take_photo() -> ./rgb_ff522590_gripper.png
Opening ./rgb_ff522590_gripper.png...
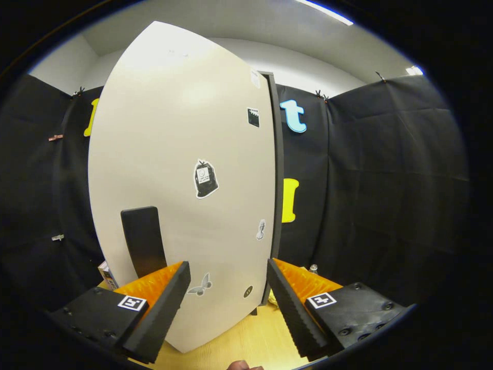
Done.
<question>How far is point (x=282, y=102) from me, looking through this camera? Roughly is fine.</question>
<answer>Looks like 94 cm.</answer>
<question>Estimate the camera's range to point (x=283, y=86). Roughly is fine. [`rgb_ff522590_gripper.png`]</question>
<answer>It's roughly 94 cm from the lens.</answer>
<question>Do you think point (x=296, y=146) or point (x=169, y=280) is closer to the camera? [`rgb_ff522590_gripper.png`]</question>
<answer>The closer one is point (x=169, y=280).</answer>
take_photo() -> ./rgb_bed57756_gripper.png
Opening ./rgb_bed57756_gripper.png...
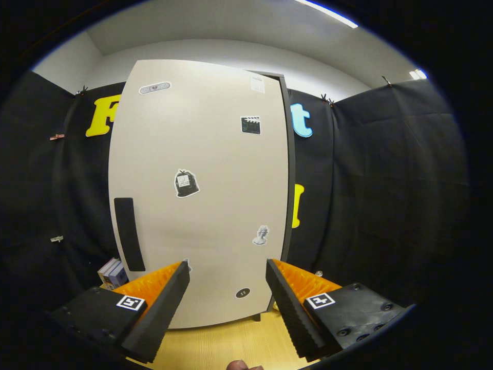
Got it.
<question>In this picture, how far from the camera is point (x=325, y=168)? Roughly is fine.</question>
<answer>I'd say 99 cm.</answer>
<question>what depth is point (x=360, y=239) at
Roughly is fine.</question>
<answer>Roughly 81 cm from the viewpoint.</answer>
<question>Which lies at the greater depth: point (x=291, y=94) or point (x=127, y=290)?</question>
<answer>I'd go with point (x=291, y=94).</answer>
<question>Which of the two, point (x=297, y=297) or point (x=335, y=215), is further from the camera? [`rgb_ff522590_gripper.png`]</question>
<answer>Point (x=335, y=215), it's more distant.</answer>
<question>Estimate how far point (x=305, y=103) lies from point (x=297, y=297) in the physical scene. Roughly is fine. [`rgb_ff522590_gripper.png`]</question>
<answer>About 120 cm, straight-line.</answer>
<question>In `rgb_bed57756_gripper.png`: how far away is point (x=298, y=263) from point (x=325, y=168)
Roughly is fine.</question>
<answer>Just about 75 cm.</answer>
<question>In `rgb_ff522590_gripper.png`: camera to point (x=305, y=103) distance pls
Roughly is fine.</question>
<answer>97 cm, roughly.</answer>
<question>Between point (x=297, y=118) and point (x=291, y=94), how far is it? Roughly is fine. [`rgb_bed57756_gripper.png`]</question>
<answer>I'd say 21 cm.</answer>
